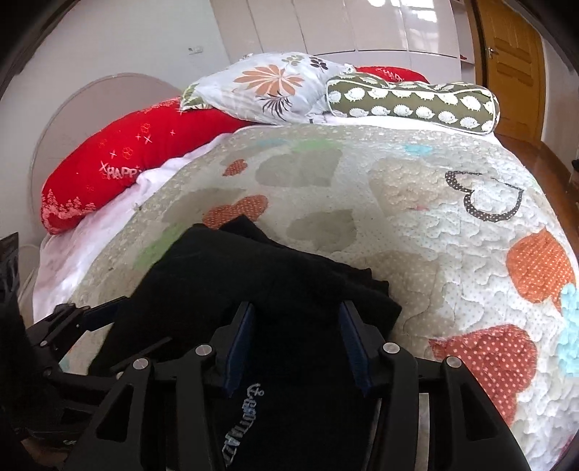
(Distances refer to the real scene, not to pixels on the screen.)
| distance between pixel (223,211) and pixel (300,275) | 19.6 cm. |
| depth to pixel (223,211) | 28.1 cm. |
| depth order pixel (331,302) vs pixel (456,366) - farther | Pixel (331,302). |
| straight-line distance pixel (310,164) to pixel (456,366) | 29.4 cm. |
